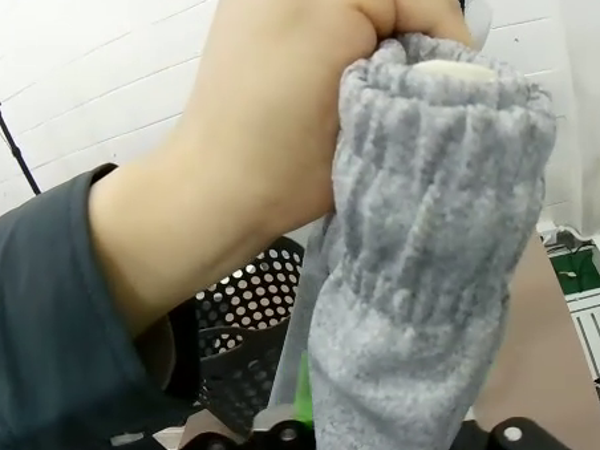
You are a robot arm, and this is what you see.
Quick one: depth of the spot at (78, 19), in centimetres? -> 165.4 centimetres
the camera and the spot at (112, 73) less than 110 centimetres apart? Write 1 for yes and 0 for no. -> 0
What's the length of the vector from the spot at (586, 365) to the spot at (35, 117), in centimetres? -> 218.7 centimetres
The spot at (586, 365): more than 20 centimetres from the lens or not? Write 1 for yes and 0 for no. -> 1
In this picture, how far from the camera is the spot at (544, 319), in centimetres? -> 62.3 centimetres
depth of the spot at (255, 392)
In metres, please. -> 0.537 metres
